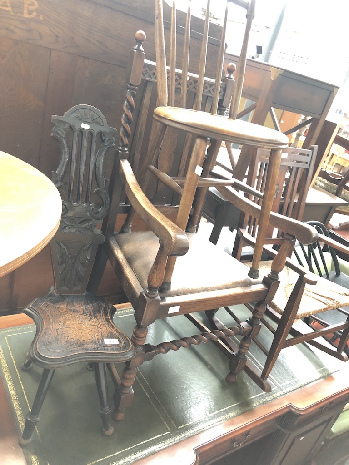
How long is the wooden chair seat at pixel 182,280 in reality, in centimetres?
About 54.8 cm.
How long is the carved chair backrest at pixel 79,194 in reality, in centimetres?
About 63.9 cm.
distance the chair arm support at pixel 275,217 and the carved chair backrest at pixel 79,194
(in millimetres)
About 680 mm, straight-line.
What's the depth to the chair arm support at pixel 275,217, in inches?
It's roughly 63.8 in from the lens.
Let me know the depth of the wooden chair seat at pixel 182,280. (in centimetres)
149.8 cm or so.
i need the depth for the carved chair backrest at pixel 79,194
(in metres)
Its depth is about 1.568 m.
